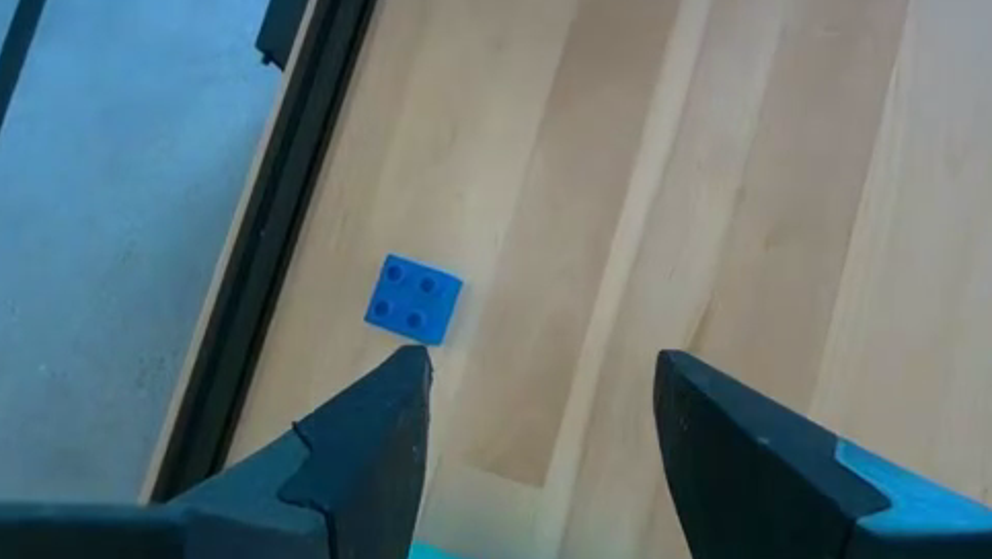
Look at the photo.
- Is the gripper pointing at the small blue block at (x=413, y=299) tightly enough, meaning within 30 millimetres?
- no
- How far away along the pointing direction is the small blue block at (x=413, y=299) from the gripper fingertips? No need to be exact. Write numbers in words.
- one hundred seventy-three millimetres
